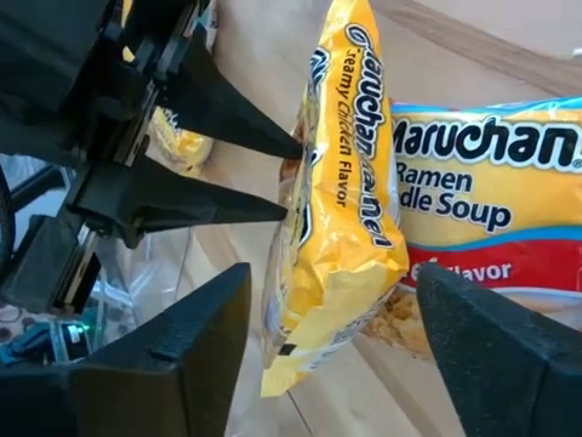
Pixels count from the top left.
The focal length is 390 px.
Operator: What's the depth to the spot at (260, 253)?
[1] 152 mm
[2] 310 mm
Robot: 2
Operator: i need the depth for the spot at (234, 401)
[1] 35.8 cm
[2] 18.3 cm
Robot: 1
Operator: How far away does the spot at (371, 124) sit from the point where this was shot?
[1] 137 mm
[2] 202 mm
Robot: 1
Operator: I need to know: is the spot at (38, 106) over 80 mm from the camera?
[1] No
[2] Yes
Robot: 2
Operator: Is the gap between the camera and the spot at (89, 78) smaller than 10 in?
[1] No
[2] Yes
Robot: 2
